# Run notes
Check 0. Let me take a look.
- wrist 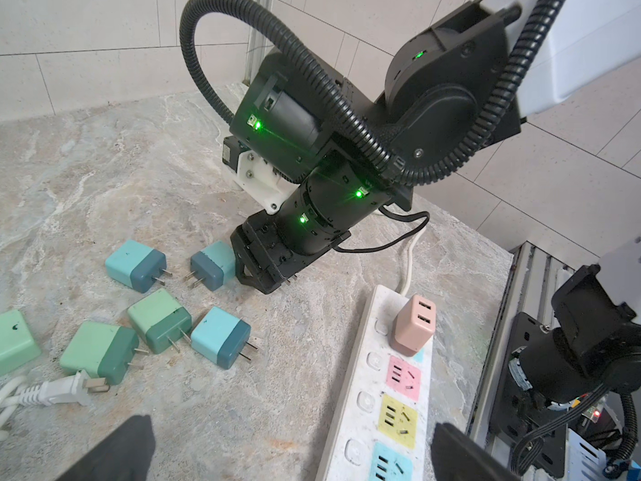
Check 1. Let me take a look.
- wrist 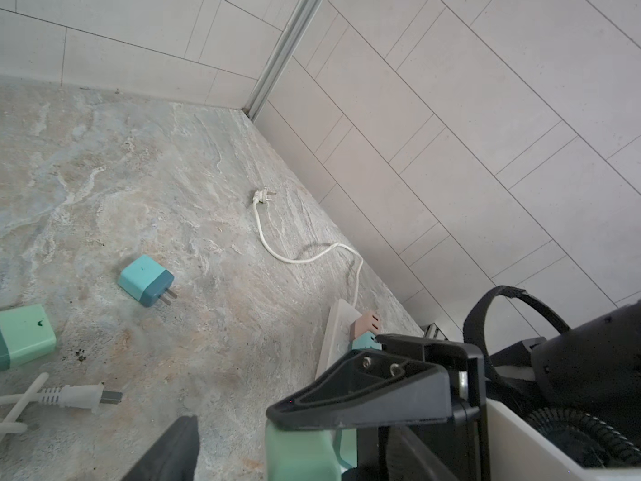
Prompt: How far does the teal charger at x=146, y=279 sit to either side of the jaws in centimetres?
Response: Maybe 16.4cm left.

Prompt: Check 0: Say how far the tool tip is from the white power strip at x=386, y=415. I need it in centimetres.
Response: Approximately 21.6cm.

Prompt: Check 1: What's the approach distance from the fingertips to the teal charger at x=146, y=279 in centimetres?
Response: Close to 23.9cm.

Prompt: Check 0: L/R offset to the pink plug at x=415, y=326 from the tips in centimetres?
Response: Close to 12.0cm right.

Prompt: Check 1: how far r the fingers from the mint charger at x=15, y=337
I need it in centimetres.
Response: 27.3cm.

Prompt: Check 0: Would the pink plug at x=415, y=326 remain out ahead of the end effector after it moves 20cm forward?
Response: No.

